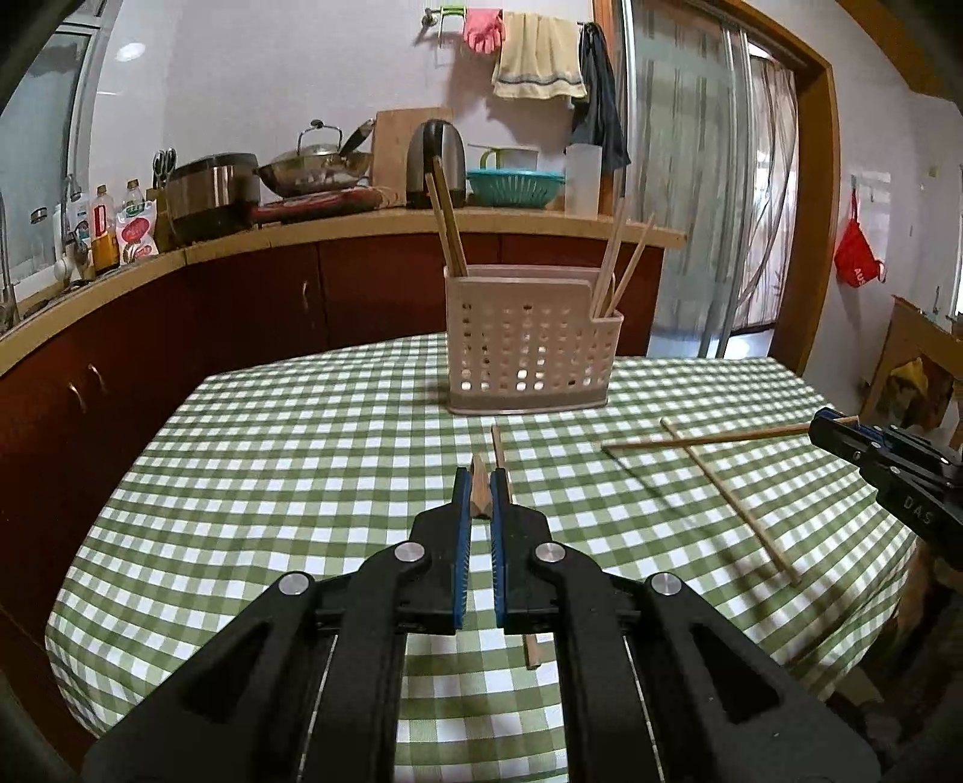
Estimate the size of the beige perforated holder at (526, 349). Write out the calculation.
True size ~ 15.8 cm
Opposite edges: (534, 266), (534, 411)
Apparent size = 411 - 266 = 145 px
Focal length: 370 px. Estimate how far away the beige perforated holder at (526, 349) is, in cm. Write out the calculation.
Distance = focal length * true size / apparent size = 370 * 15.8 / 145 = 40.3 cm
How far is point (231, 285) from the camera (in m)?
0.670
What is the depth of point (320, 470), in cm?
31.1
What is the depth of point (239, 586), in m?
0.192
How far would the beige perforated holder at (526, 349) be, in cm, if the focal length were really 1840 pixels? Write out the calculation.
Distance = focal length * true size / apparent size = 1840 * 15.8 / 145 = 200.5 cm
